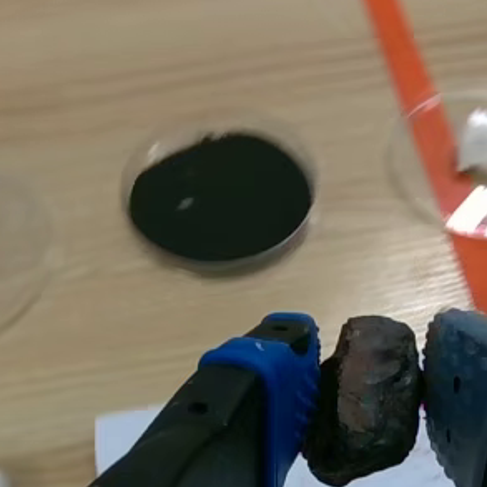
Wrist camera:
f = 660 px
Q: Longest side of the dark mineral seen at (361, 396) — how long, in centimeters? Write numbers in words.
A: Four centimetres
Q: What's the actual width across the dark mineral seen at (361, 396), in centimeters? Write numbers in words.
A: Two centimetres
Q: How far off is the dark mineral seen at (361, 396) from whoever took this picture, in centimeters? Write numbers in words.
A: Thirteen centimetres
